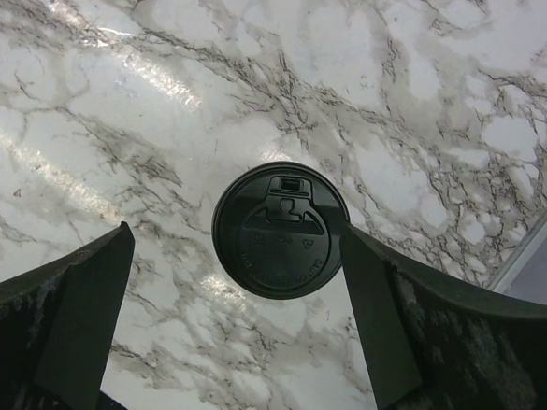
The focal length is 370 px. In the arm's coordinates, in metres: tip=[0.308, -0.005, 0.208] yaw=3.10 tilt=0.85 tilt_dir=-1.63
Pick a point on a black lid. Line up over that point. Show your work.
Black lid: pixel (280, 219)
Spot straight below the gripper: (238, 216)
Offset right in the image ≈ 0.026 m
Offset up in the image ≈ -0.002 m
Image right, in the arm's axes = (cos(yaw), sin(yaw)) = (cos(3.10), sin(3.10)) = (-0.999, 0.042)
Image up, in the arm's axes = (-sin(yaw), cos(yaw)) = (-0.042, -0.999)
Move = offset right · image right + offset up · image up = 0.026 · (-0.999, 0.042) + (-0.002) · (-0.042, -0.999) = (-0.026, 0.003) m
Goal = tip + move = (0.308, -0.005) + (-0.026, 0.003) = (0.282, -0.002) m
Length of the move = √((-0.026)² + 0.003²) = 0.026 m
Already lined up (within 0.02 m)? 0.026 ≥ 0.02, so no
